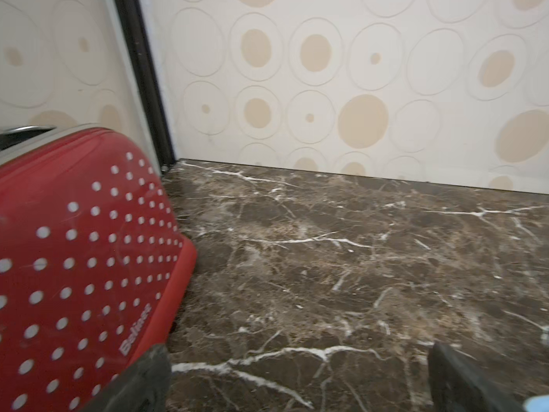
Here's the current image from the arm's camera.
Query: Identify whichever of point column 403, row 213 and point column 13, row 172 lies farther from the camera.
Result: point column 403, row 213
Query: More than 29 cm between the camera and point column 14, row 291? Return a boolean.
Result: false
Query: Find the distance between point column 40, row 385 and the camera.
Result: ~16.0 cm
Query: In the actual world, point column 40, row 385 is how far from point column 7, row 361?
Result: ~2.7 cm
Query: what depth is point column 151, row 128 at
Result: ~58.8 cm
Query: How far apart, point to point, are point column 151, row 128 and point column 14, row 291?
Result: ~49.7 cm
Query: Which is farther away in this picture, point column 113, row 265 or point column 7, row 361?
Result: point column 113, row 265
